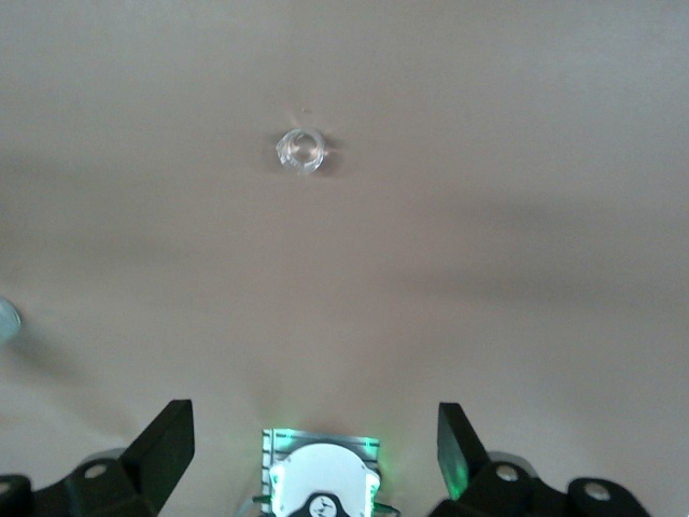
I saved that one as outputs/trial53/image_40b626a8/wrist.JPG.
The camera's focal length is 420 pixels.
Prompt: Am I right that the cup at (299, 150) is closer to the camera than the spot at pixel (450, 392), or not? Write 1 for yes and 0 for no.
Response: 1

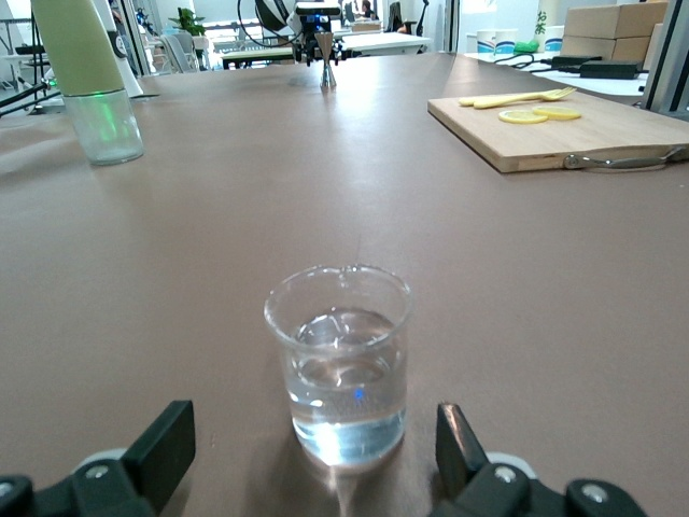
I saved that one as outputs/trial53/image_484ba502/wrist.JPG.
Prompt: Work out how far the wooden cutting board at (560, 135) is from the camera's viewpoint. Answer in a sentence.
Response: Relative to the camera, the wooden cutting board at (560, 135) sits at a depth of 0.444 m.

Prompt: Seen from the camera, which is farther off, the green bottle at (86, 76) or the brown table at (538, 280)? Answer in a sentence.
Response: Between the green bottle at (86, 76) and the brown table at (538, 280), the greater distance from the camera belongs to the green bottle.

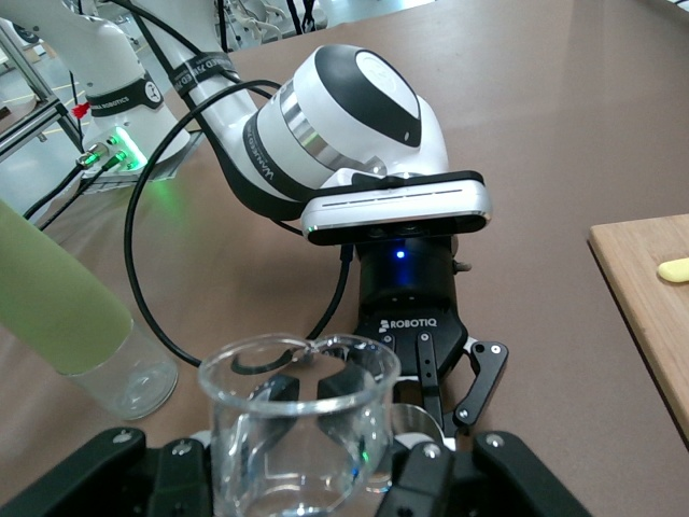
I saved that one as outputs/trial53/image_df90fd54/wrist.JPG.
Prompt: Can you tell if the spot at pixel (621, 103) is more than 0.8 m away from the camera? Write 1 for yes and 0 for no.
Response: 0

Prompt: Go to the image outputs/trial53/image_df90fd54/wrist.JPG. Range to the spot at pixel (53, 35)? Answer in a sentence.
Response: The distance from the camera to the spot at pixel (53, 35) comes out to 0.631 m.

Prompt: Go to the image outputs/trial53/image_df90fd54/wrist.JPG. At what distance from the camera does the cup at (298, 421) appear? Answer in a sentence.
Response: The camera is separated from the cup at (298, 421) by 0.099 m.

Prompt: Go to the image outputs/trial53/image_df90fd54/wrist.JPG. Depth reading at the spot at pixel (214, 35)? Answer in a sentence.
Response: Seen from the camera, the spot at pixel (214, 35) lies at a depth of 0.364 m.

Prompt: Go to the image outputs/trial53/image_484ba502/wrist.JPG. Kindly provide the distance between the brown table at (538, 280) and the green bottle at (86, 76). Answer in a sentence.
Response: The brown table at (538, 280) and the green bottle at (86, 76) are 0.525 m apart.

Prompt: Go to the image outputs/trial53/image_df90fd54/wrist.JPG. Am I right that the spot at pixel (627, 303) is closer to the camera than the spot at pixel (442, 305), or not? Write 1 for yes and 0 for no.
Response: 0

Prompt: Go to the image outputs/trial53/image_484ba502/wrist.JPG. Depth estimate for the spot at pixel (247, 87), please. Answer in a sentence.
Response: The image puts the spot at pixel (247, 87) at a depth of 1.075 m.

